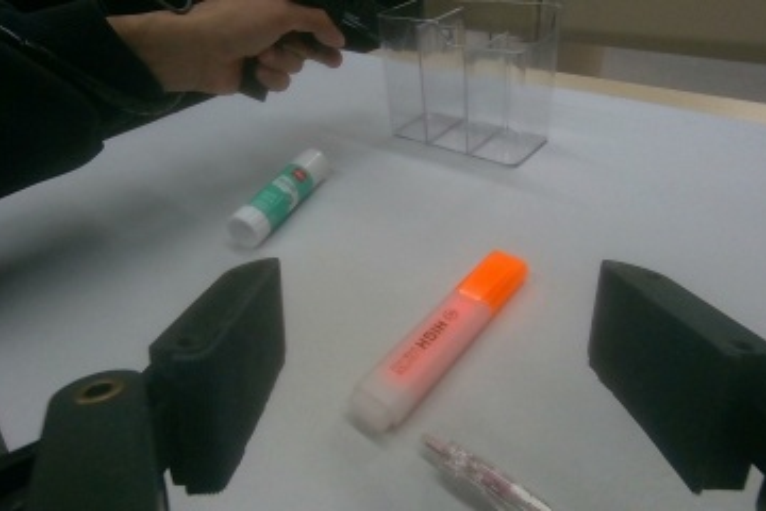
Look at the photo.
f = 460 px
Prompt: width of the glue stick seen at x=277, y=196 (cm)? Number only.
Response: 3

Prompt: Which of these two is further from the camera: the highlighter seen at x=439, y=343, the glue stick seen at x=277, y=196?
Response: glue stick

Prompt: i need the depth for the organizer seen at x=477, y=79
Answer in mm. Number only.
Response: 327

